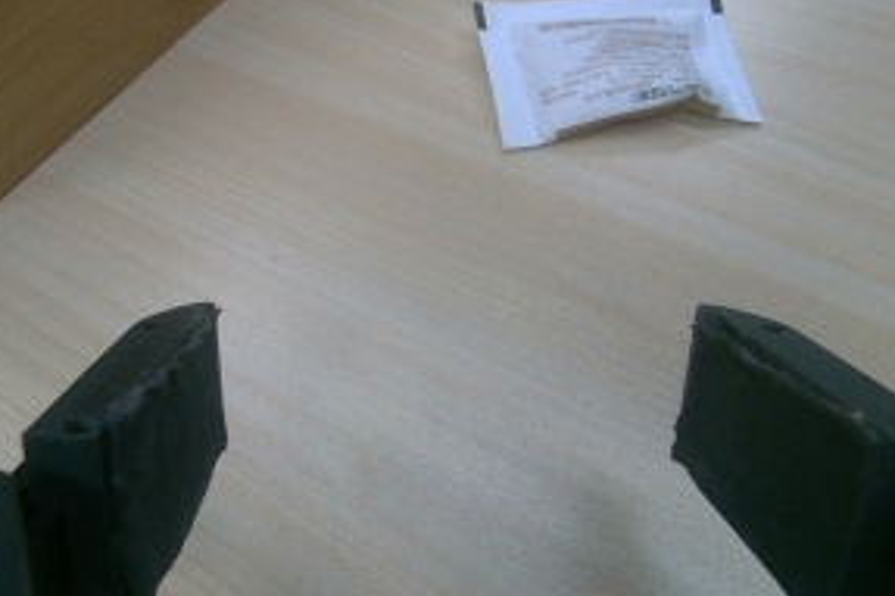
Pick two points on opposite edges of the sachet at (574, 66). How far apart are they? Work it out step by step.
True span ≈ 6.9 cm
Edges: (487, 76), (735, 49)
Span in the image = √((735 − 487)² + (76 − 49)²) = 249 px
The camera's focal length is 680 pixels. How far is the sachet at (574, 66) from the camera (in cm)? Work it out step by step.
Depth = focal length × true span / span in the image = 680 × 6.9 / 249 = 18.8 cm
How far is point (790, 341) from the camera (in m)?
0.081
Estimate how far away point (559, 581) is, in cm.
12.0
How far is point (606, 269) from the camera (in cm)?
15.2
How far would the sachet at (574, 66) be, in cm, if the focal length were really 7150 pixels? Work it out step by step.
Depth = focal length × true span / span in the image = 7150 × 6.9 / 249 = 198.1 cm
